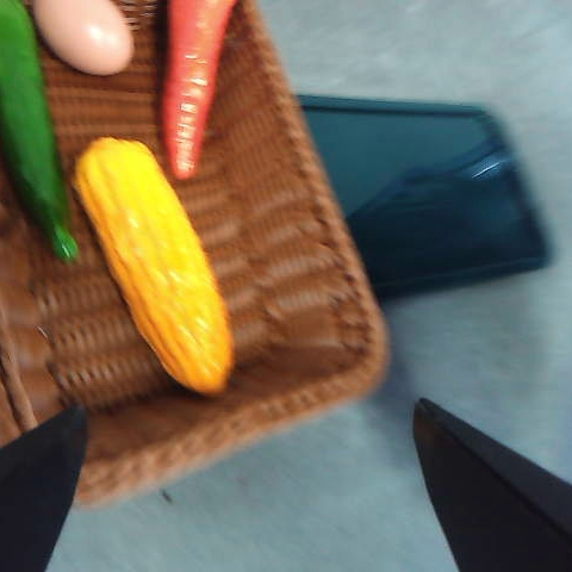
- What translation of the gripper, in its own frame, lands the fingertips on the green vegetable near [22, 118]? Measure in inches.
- You'd move 4.7 inches left, 2.1 inches up and 7.4 inches forward.
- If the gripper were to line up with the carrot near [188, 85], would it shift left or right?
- Left, no doubt.
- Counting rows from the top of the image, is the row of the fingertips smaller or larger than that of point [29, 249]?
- The row number is larger for the fingertips.
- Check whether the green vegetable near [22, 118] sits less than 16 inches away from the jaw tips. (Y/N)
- Y
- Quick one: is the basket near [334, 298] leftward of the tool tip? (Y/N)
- N
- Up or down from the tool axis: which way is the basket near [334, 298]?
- In the end effector's frame, the vertical direction toward the basket near [334, 298] is down.
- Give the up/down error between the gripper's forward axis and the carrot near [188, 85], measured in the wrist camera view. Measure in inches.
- The carrot near [188, 85] is 2.8 inches up.
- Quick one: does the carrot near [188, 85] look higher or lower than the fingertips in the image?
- The carrot near [188, 85] is higher in the image.
